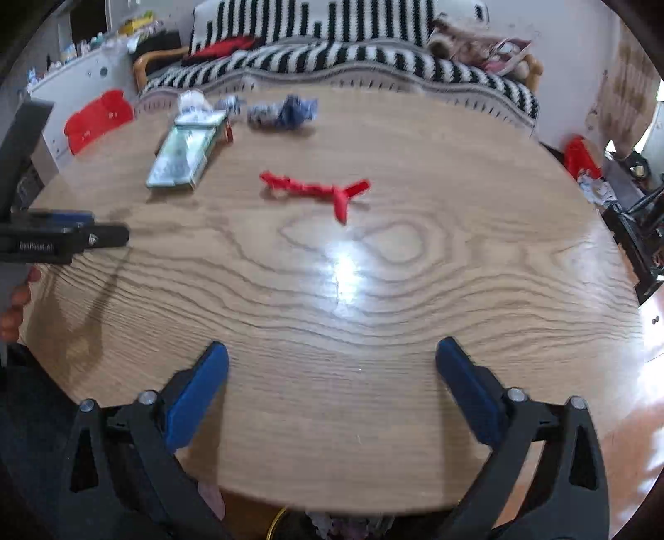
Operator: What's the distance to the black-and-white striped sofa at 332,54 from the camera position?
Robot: 59.8 centimetres
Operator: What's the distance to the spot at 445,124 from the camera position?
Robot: 28.7 centimetres
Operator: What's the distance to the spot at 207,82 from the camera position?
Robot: 64.6 centimetres
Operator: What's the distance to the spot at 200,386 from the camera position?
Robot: 8.0 centimetres
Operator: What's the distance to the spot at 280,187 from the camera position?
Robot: 18.7 centimetres
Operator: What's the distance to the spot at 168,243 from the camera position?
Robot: 16.0 centimetres
